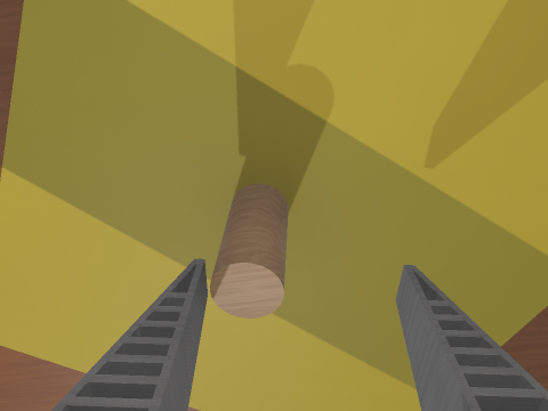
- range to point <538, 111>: 16.5cm
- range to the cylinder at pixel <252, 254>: 14.6cm
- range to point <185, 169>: 18.6cm
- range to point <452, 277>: 20.9cm
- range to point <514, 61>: 15.6cm
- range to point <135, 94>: 17.0cm
